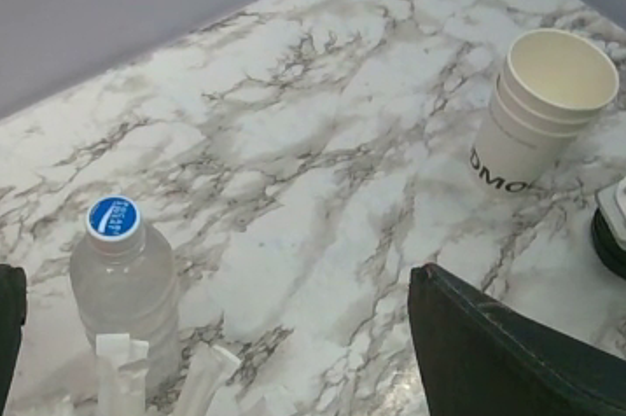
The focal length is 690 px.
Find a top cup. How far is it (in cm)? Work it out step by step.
Position in the image: (562, 77)
Edge pixels: (506, 58), (614, 93)
Size in the image = sqrt((614 - 506)^2 + (93 - 58)^2) = 114 px
Real size ≈ 8.7 cm
Depth = focal length * real size / size in the image = 690 * 8.7 / 114 = 52.7 cm
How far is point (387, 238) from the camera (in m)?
0.609
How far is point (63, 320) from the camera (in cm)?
54.8
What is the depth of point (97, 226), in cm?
35.8
